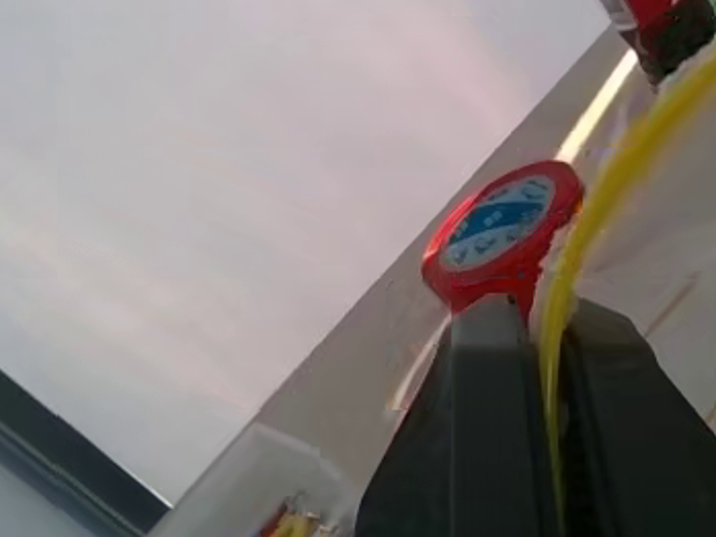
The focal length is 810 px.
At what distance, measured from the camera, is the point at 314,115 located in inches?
31.85

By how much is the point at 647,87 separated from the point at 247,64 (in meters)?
0.392

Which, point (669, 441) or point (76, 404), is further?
point (76, 404)

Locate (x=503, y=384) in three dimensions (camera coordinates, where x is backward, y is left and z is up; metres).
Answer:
(-0.072, -0.013, -0.010)

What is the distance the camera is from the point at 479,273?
426 mm

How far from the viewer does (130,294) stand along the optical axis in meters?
0.783

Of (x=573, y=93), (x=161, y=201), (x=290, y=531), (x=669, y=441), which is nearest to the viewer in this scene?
(x=669, y=441)

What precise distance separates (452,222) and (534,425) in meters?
0.443

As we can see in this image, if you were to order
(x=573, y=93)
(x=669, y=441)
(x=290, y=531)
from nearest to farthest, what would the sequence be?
(x=669, y=441)
(x=290, y=531)
(x=573, y=93)

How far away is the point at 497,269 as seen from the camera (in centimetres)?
41.6

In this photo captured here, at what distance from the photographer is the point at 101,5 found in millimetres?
736

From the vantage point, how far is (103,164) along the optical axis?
76.0 centimetres

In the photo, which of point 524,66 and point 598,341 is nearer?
point 598,341

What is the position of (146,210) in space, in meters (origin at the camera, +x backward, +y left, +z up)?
(-0.777, 0.194, 0.054)

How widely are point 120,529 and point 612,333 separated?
777 millimetres

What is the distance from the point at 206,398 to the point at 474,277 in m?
0.454

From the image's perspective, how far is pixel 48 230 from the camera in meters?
0.757

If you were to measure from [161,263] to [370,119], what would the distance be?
0.816 feet

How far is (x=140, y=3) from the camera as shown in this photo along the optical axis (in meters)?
0.745

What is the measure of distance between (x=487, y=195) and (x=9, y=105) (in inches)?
18.01

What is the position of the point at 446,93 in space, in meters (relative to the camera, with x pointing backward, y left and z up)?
(-0.849, -0.095, 0.186)

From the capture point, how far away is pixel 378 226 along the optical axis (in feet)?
2.769

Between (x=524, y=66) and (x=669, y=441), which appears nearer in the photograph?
(x=669, y=441)
